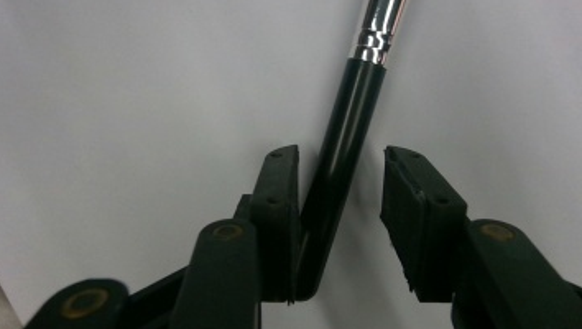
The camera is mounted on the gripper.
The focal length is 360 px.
measured depth of the surface at (311, 92): 110 mm
depth reading for the surface at (457, 125): 108 mm
the surface at (525, 91) distance to camera: 106 mm
the surface at (525, 91) distance from the surface at (413, 23): 41 mm
the surface at (4, 132) observed depth: 118 mm
the surface at (66, 99) depth (from camera): 116 mm
